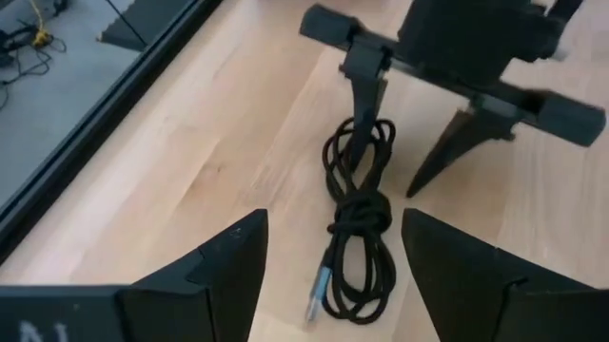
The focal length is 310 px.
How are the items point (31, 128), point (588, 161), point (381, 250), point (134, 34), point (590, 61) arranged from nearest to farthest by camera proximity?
point (381, 250), point (588, 161), point (590, 61), point (31, 128), point (134, 34)

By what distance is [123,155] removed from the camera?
29.4 cm

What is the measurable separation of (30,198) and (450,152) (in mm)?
340

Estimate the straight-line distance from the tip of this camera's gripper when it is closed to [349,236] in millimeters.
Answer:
106

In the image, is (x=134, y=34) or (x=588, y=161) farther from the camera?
(x=134, y=34)

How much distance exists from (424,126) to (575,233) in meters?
0.129

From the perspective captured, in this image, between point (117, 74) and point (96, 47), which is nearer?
point (117, 74)

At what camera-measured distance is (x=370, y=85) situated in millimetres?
202

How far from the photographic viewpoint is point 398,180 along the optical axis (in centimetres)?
24.7

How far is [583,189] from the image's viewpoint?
8.80 inches

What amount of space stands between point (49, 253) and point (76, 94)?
1867 mm

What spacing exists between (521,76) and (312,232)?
0.237m

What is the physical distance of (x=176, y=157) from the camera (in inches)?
11.23

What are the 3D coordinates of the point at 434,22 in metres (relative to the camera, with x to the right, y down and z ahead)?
(0.058, -0.069, 0.138)

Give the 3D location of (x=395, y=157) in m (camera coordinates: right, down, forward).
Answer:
(0.074, -0.014, 0.257)

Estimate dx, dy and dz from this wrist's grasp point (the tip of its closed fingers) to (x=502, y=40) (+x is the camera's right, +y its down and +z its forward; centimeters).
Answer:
(7.5, -7.7, 2.2)

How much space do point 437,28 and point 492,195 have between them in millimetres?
147

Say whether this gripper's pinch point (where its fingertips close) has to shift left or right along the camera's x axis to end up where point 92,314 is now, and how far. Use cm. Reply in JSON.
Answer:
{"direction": "left", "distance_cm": 3.5}

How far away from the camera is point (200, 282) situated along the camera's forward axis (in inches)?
2.37

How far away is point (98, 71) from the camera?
5.796 ft

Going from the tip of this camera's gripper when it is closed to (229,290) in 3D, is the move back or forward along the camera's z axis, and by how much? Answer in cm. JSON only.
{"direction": "back", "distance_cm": 4.0}

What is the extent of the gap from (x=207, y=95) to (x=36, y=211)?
0.183 meters

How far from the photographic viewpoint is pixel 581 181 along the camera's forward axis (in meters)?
0.226

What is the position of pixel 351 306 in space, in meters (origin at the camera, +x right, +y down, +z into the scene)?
(0.030, 0.089, 0.206)

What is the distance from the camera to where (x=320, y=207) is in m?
0.244

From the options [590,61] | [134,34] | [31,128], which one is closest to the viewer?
[590,61]

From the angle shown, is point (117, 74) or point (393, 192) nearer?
point (393, 192)
